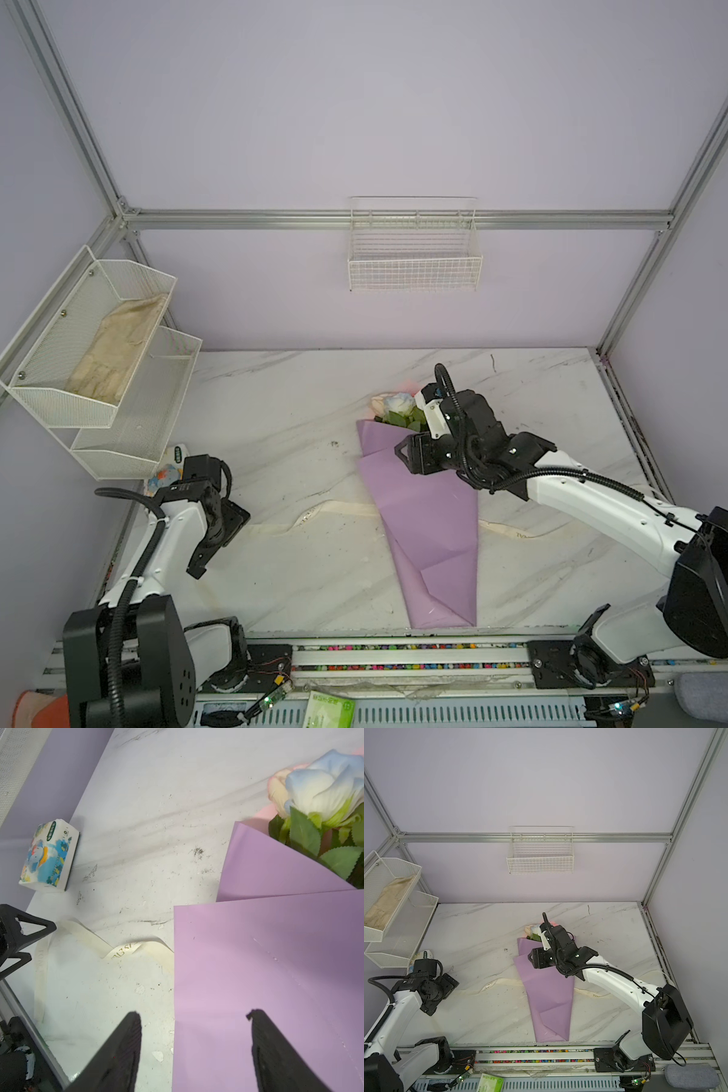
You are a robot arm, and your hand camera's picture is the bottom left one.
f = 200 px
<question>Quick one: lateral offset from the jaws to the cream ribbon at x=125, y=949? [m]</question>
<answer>0.108 meters to the left</answer>
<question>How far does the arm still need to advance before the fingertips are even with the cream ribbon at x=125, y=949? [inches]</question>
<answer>8.4 inches</answer>
